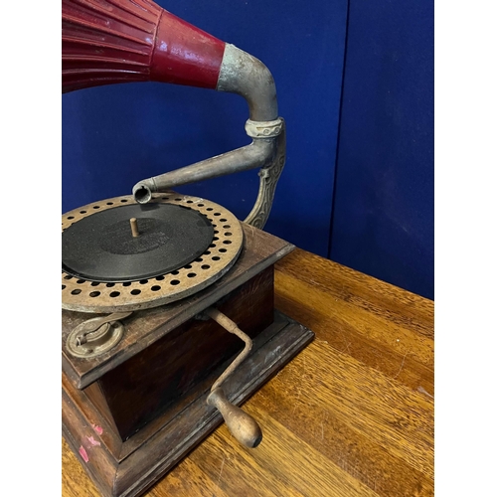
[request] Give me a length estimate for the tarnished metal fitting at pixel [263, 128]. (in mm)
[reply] 51 millimeters
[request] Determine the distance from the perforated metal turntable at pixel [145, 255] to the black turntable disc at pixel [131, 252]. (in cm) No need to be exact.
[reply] 2 centimeters
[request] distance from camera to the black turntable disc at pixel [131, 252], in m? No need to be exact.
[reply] 0.87 meters
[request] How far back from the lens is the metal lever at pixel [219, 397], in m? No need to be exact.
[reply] 0.79 meters
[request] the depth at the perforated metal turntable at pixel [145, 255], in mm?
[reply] 860 millimeters
